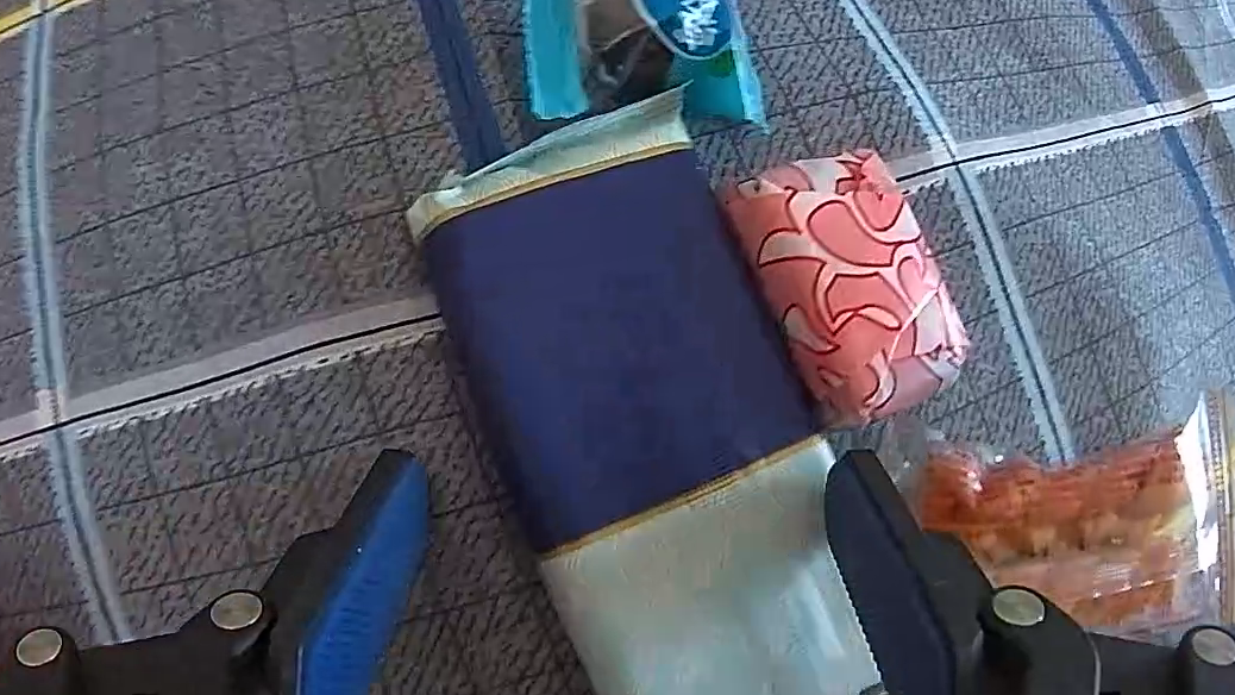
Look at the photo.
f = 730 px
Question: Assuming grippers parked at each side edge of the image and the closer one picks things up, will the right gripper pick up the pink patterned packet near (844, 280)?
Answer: yes

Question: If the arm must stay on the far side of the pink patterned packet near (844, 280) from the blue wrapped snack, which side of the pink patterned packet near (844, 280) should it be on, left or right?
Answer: right

